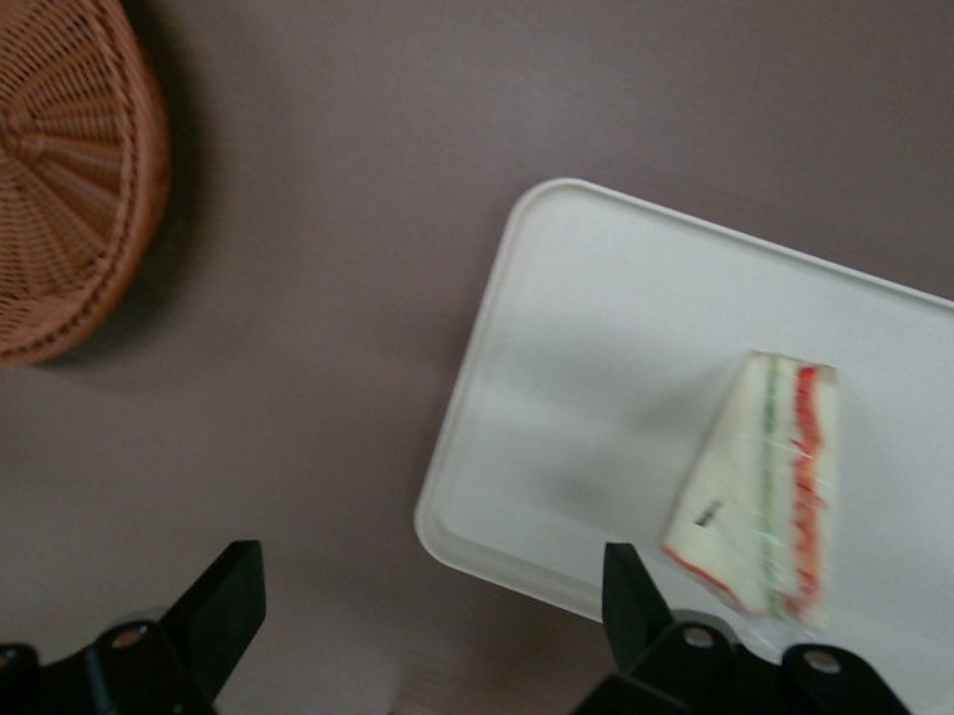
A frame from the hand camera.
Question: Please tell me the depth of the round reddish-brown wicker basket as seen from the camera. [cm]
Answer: 37.4

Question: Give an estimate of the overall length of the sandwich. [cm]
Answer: 14.5

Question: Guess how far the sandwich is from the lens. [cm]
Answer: 31.3

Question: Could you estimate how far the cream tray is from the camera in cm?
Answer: 35.9

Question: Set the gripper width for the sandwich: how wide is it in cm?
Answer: 8.2

